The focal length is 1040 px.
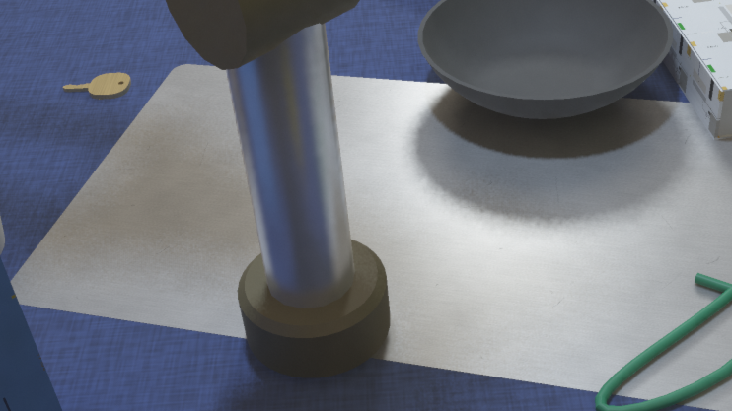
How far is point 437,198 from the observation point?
589 millimetres

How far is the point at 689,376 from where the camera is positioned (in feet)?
1.557

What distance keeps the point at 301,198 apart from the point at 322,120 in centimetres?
3.7

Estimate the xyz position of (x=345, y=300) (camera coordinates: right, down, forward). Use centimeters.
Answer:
(-0.9, 4.4, 48.1)

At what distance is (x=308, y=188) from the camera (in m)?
0.437

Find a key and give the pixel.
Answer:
(104, 86)

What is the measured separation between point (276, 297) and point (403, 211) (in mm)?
123

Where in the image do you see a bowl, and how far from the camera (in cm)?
[545,42], 70.1 cm

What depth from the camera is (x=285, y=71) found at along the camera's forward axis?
39.9 cm

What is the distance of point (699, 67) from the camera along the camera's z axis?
0.617m

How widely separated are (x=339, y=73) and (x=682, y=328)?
0.307 m

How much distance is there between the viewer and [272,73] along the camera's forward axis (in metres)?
0.399

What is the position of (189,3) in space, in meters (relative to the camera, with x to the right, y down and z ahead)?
(-0.066, -0.076, 0.387)

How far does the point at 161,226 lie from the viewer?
1.937ft

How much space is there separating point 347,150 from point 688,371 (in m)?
0.247

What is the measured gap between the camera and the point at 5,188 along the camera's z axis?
0.631 metres
